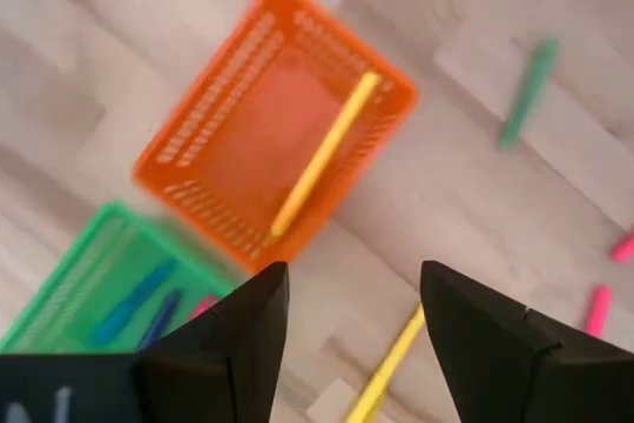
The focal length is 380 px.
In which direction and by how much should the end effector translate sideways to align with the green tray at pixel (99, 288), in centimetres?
About 18.7 cm to the left, I think.
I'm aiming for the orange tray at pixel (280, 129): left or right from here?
It's left for the orange tray at pixel (280, 129).
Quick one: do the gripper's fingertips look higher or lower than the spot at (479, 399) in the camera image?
In the camera image, the gripper's fingertips appear higher than the spot at (479, 399).
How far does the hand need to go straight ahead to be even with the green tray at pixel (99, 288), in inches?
About 6.4 in, forward only.
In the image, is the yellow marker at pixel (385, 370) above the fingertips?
No.
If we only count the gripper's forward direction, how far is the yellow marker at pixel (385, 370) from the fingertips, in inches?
I'd say 5.7 in.
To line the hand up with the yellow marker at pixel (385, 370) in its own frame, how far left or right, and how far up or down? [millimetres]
Move 39 mm to the right and 164 mm down.
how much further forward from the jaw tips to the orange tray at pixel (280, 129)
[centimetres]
It's 19.8 cm.
